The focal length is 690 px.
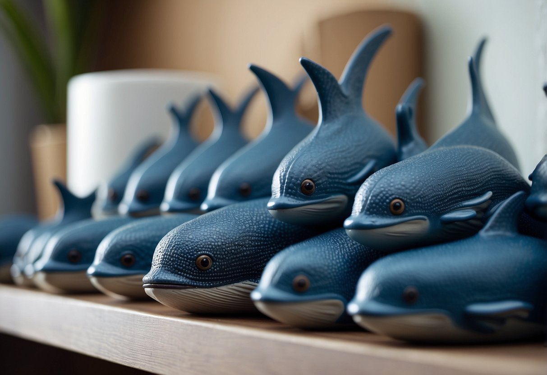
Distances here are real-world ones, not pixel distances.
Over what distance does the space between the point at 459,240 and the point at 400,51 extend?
2.51 ft

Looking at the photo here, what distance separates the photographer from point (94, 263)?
0.68 meters

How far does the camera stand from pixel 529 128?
3.17 feet

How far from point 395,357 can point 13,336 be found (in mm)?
975

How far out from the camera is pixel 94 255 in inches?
30.3

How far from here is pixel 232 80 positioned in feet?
5.37

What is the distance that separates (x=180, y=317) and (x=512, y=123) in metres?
0.65

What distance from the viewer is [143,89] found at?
1.41m

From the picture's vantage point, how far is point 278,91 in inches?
26.5

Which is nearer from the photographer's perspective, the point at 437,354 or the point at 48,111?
the point at 437,354

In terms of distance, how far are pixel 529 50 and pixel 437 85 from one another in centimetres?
19

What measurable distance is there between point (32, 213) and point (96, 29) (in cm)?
61

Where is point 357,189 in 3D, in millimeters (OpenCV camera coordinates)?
(64, 1, 523)

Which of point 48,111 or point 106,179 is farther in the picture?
point 48,111

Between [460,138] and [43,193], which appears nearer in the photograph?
[460,138]

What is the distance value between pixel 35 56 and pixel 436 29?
3.89 ft

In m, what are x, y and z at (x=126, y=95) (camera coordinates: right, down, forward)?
(-0.30, -0.19, 1.41)

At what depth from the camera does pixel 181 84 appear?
1.41 meters

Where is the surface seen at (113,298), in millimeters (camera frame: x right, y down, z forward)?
(-171, 119, 738)

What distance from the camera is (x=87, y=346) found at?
676 millimetres

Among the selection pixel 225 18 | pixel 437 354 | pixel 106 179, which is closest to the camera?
pixel 437 354

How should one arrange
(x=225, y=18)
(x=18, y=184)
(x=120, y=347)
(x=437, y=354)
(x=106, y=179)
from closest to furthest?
(x=437, y=354) < (x=120, y=347) < (x=106, y=179) < (x=225, y=18) < (x=18, y=184)

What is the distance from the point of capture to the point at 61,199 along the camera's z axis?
952mm
